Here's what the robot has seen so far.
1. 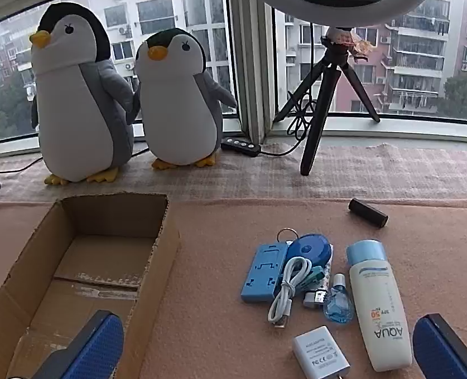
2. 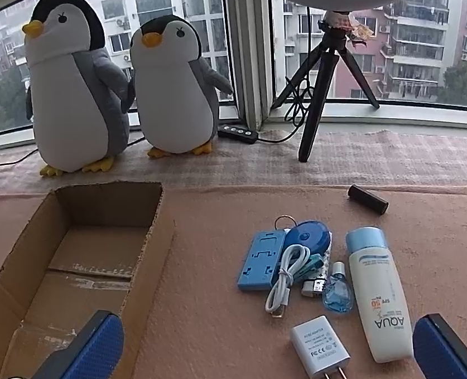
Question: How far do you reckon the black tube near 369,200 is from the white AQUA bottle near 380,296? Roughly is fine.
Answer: Roughly 149 millimeters.

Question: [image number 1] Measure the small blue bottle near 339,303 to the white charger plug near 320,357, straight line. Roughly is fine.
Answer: Roughly 61 millimeters.

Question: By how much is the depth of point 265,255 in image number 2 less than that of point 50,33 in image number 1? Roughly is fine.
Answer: 89 millimeters.

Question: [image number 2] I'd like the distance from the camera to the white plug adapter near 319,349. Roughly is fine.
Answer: Roughly 249 millimeters.

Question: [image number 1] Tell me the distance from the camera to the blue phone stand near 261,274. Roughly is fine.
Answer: Roughly 350 millimeters.

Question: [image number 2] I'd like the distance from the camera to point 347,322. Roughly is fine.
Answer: Roughly 286 millimeters.

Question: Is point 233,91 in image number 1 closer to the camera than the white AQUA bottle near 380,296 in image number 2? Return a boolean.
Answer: False

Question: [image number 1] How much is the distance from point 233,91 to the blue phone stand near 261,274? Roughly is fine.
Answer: Roughly 347 millimeters.

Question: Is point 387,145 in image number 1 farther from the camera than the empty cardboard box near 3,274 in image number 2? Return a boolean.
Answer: True

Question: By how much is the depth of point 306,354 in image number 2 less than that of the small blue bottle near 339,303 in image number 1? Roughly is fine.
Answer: 50 millimeters.

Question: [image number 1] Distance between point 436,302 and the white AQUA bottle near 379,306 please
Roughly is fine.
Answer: Roughly 79 millimeters.

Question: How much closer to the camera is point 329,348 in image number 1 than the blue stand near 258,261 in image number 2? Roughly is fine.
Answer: 83 millimeters.

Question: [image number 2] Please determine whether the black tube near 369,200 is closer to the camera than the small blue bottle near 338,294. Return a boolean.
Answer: False

